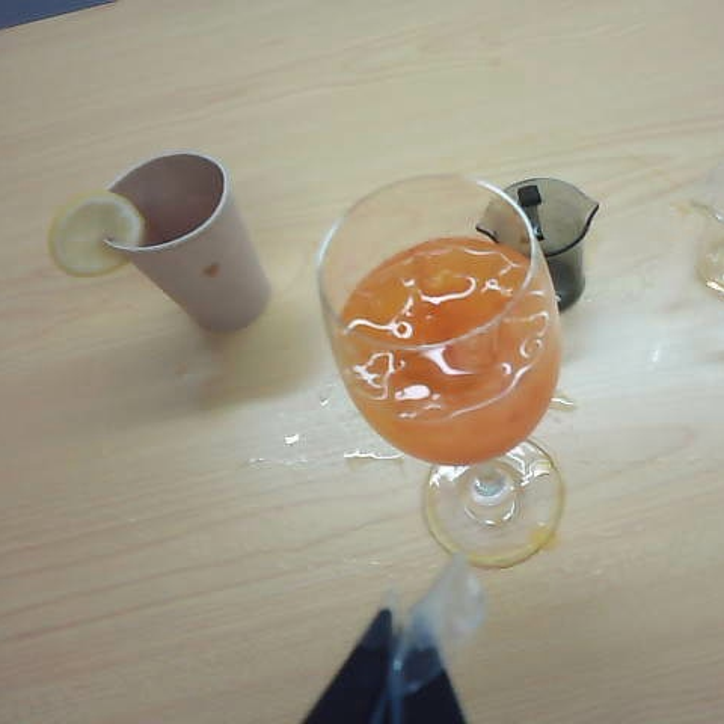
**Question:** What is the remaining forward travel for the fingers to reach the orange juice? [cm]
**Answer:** Approx. 10.9 centimetres

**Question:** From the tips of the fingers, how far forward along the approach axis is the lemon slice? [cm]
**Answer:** Approx. 29.0 centimetres

